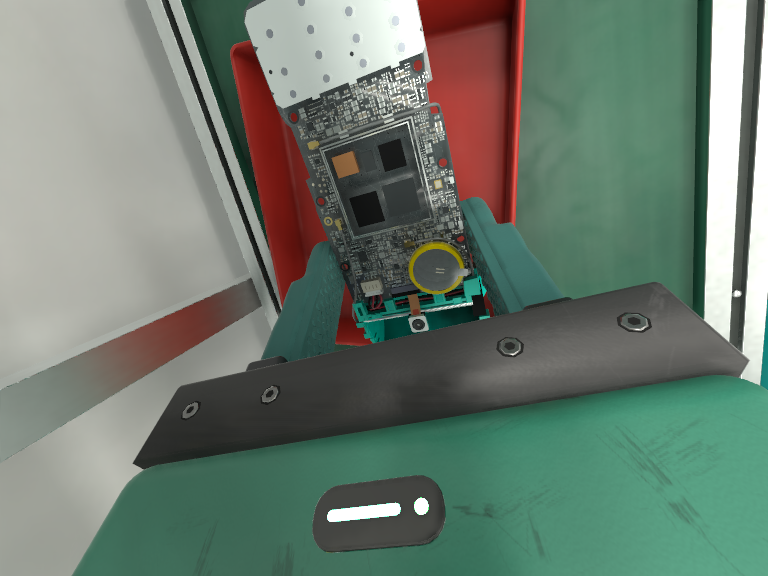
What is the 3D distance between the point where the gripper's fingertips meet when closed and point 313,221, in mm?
133

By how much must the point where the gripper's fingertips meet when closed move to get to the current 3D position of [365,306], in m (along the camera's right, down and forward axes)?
(-0.016, 0.033, 0.008)

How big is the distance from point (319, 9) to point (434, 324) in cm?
14.7

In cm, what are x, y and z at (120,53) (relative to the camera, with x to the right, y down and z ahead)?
(-27.5, -24.5, 32.6)

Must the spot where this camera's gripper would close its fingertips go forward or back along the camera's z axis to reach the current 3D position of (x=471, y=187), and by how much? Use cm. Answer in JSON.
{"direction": "forward", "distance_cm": 6.8}

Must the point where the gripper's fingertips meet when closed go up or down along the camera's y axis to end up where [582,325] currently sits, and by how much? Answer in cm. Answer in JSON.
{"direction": "down", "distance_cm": 3.1}

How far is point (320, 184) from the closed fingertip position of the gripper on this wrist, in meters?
0.043

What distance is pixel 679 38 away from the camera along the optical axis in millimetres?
167

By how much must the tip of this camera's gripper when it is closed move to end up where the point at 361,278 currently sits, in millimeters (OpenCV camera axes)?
(-18, 19, 0)

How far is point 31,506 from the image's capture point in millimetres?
222

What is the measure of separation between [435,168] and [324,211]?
0.166 feet

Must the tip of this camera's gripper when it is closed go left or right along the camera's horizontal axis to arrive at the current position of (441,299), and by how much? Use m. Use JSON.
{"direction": "right", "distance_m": 0.020}

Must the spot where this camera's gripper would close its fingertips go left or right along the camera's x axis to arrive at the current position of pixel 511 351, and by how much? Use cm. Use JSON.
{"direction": "right", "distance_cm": 1.6}

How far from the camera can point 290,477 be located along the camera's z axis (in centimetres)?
5.1

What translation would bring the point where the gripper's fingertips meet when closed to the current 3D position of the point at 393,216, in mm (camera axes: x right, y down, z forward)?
(-3, -7, -17)

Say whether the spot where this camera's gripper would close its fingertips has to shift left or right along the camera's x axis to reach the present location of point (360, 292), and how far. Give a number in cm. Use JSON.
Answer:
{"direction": "left", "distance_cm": 1.9}

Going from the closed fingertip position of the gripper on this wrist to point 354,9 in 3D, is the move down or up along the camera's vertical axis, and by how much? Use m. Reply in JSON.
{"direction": "up", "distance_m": 0.068}

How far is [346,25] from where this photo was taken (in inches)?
4.13

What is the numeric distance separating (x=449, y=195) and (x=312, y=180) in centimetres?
5.8

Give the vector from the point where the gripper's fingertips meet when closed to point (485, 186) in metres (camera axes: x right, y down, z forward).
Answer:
(0.063, -0.046, 0.065)
